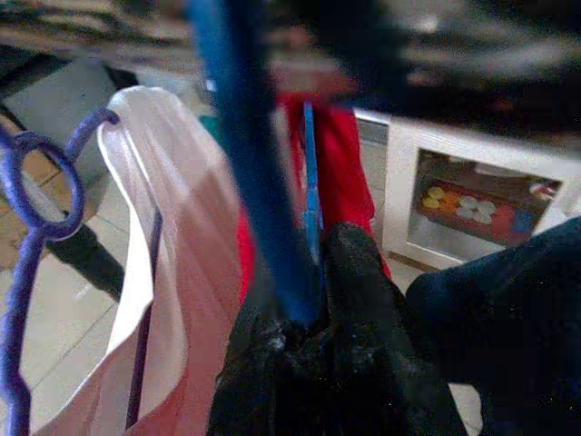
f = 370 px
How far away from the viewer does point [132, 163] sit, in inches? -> 10.0 inches from the camera.
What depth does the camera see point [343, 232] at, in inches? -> I'd estimate 3.2 inches.
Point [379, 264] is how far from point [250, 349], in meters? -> Approximately 0.031 meters.
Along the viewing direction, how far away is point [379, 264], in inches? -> Approximately 3.0 inches.
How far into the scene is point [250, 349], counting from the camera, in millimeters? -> Roughly 60 millimeters from the viewpoint.
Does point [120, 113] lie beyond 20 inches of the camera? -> no
